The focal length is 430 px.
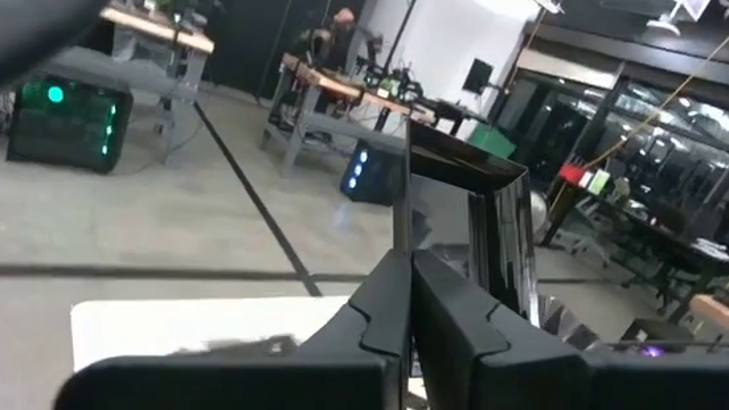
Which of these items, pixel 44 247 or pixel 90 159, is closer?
pixel 44 247

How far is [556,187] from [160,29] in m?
3.602

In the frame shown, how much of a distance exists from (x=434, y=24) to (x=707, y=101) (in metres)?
2.557

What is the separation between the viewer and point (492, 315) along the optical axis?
0.070 m

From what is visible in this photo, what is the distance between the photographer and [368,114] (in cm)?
373.2

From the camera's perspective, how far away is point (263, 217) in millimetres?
2569

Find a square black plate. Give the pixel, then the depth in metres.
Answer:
[483, 225], 0.132 metres

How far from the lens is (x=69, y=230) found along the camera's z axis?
1.755m

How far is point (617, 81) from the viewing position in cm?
419.0

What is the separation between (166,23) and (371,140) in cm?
165.5

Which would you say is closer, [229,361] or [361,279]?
[229,361]

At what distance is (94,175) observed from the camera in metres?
2.208

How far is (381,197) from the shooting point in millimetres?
3564

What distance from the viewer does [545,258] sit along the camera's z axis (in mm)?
3982

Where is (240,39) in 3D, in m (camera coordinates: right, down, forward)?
(-1.093, -1.462, 3.750)

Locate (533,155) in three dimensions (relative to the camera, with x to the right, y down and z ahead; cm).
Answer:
(184.9, -54.2, 462.4)

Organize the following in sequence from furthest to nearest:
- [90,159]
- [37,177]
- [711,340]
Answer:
[90,159] → [37,177] → [711,340]

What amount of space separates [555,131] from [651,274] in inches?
65.79
